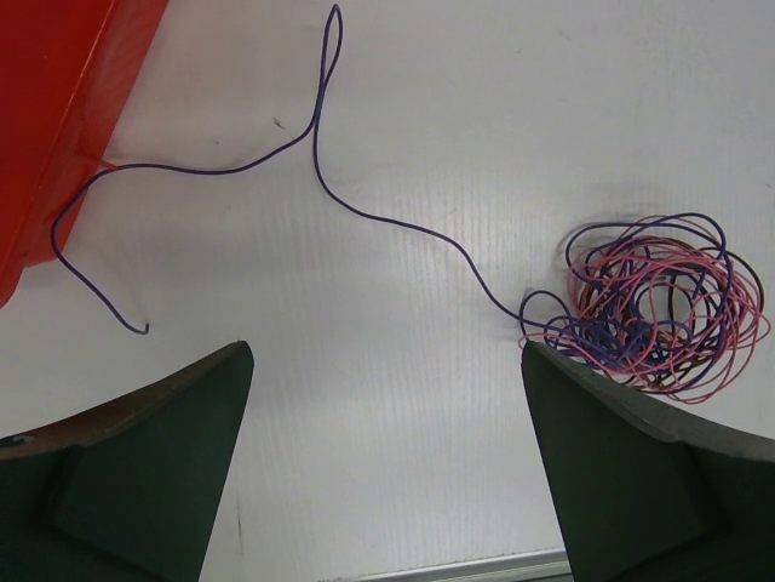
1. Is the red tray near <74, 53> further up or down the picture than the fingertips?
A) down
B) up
B
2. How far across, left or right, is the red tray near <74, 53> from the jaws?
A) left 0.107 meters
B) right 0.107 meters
A
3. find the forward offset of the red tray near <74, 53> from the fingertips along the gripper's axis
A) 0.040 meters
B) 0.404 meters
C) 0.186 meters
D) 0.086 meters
D
